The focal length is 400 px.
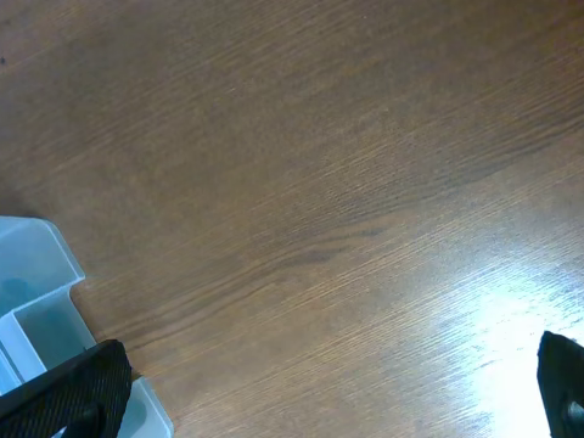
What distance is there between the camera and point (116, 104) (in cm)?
35.8

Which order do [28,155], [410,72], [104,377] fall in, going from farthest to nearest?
[28,155] > [410,72] > [104,377]

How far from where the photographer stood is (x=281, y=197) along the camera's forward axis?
0.351 metres

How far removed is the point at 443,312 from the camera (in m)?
0.345

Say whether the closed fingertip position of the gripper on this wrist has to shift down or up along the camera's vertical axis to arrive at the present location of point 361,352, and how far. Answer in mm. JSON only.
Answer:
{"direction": "down", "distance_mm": 85}

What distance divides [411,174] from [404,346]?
0.154 metres

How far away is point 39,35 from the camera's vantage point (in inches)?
14.18

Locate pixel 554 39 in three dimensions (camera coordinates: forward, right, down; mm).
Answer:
(329, 231, -158)

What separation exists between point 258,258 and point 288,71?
0.549 ft

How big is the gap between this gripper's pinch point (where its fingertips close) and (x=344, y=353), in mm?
275

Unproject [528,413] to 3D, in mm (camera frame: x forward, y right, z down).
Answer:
(344, 216, 177)

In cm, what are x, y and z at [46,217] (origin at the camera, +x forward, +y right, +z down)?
(36.6, -21.9, -0.2)

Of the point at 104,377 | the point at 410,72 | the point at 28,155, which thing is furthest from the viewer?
the point at 28,155

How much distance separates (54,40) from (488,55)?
38.4 cm

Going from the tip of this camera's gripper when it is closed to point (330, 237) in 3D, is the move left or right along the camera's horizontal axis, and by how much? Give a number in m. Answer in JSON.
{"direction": "right", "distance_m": 0.029}

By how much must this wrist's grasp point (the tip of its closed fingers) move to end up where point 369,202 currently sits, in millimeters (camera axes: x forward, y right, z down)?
(251, 63, -49)

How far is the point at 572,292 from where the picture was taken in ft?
1.105

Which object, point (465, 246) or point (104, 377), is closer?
point (104, 377)

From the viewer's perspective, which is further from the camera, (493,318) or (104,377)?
(493,318)

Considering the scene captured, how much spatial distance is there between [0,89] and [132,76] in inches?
4.67

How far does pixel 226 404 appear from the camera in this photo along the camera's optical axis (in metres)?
0.362

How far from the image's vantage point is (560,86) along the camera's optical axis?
0.330 meters

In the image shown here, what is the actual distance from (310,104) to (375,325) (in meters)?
0.205

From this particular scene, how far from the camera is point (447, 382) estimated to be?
0.348m

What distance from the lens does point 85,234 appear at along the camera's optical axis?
0.364 m

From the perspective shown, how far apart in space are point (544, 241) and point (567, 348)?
0.308 m
